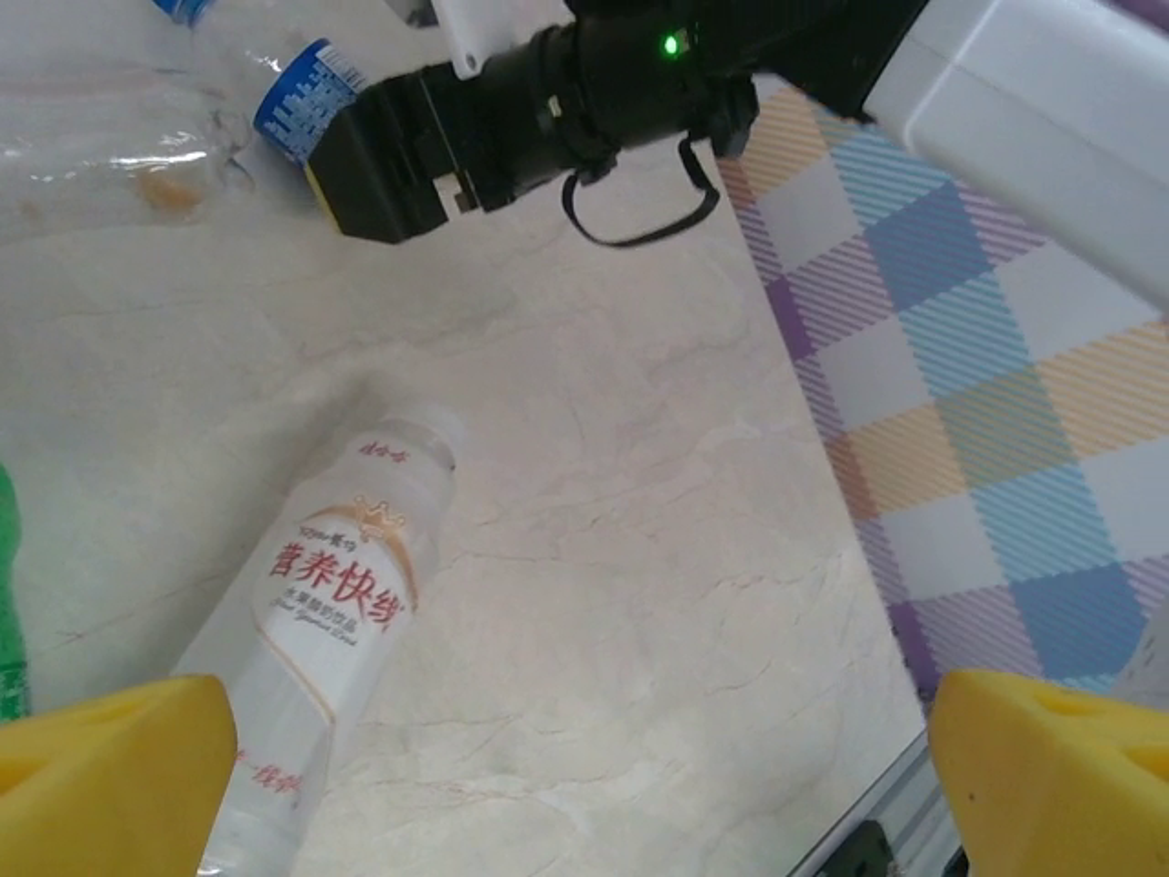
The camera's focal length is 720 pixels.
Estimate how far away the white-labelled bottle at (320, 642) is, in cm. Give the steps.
Real span ≈ 6.2 cm
Edges: (223, 596), (382, 672)
Apparent span = sqrt((382 - 223)^2 + (672 - 596)^2) = 176 px
Depth = focal length * real span / apparent span = 720 * 6.2 / 176 = 25.4 cm
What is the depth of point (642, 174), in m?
0.603
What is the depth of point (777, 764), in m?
0.472
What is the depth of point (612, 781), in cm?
38.3
